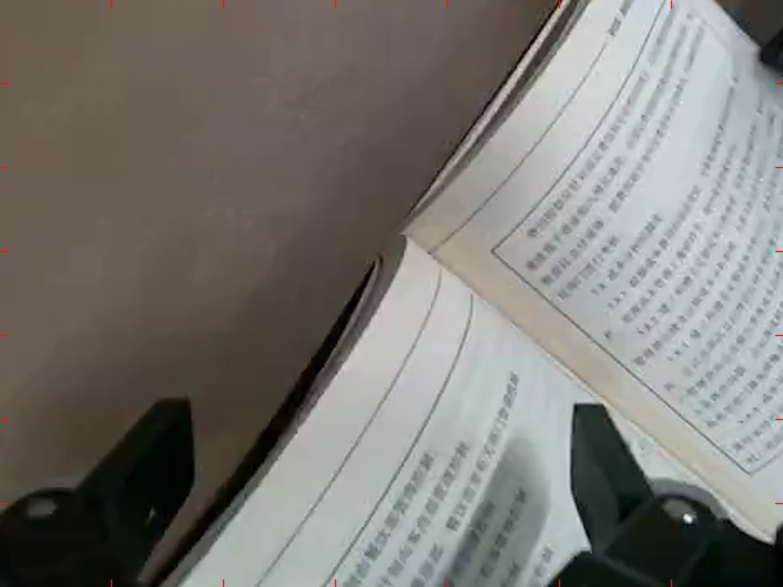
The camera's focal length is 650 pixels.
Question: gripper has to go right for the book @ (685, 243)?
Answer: yes

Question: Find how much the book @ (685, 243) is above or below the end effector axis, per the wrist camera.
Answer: Shift 3.2 centimeters up to line up.

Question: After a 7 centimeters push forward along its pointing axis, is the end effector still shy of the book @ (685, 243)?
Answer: no

